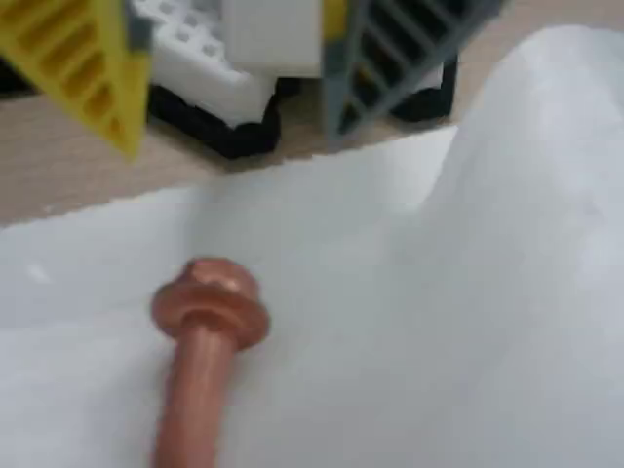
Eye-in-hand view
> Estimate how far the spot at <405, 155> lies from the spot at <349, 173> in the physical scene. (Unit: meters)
0.021 m
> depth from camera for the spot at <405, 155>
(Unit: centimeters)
16.0 cm
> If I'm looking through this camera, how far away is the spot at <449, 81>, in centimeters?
15.7 cm
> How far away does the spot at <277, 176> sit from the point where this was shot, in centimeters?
16.1 cm
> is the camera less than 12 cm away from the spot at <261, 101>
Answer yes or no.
no
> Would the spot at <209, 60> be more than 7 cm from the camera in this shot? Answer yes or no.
yes
